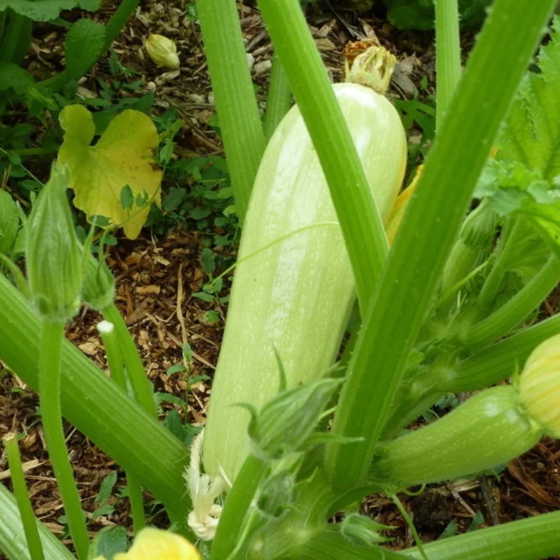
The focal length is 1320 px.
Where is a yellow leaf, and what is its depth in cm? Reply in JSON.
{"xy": [113, 166], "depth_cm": 96.6}
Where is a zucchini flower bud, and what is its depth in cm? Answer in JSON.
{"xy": [53, 252], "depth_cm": 55.6}
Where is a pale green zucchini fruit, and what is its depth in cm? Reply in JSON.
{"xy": [295, 268], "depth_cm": 74.3}
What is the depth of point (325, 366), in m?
0.743
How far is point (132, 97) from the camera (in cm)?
102.6
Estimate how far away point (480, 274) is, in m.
0.709
